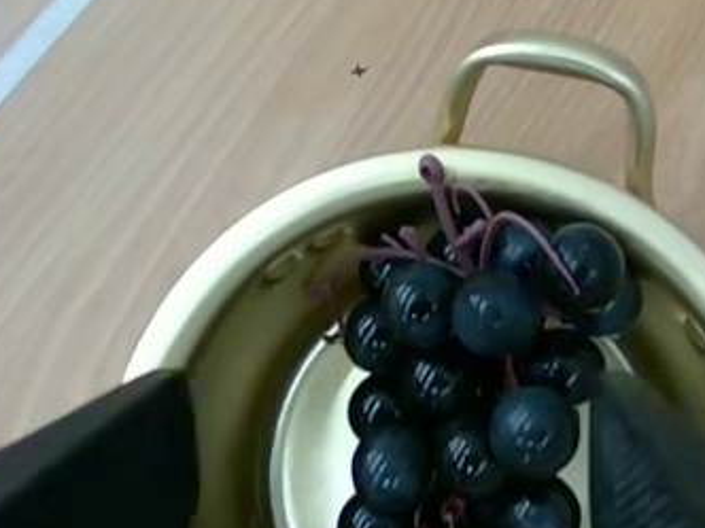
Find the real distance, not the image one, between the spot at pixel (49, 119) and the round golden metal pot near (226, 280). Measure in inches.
Around 5 inches.
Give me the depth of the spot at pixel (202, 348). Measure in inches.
The depth is 9 inches.
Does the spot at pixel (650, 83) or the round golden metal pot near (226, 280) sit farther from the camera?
The spot at pixel (650, 83) lies farther out.
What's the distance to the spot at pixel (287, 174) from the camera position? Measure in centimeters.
Somewhere near 29 centimeters.
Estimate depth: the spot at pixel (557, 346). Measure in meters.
Close to 0.20 meters.
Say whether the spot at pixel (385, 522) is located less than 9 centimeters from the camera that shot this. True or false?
False
